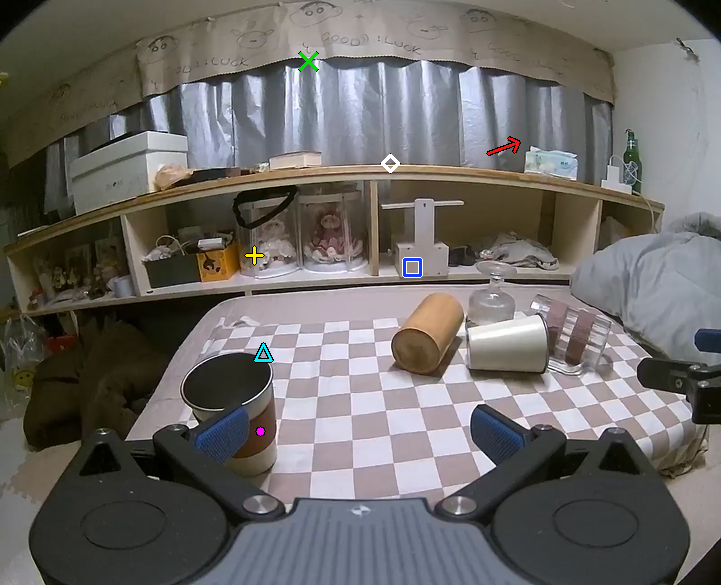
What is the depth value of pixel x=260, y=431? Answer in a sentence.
It's about 27.6 centimeters away.

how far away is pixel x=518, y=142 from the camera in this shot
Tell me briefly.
Depth: 99.4 centimeters.

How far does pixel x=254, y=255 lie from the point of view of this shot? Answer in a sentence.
That's 87.8 centimeters.

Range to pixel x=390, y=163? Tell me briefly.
103.5 centimeters from the camera.

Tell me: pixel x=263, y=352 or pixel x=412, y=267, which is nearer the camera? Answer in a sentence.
The nearer one is pixel x=263, y=352.

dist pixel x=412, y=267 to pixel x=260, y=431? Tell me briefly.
approx 66.6 centimeters

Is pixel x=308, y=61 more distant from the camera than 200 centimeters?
no

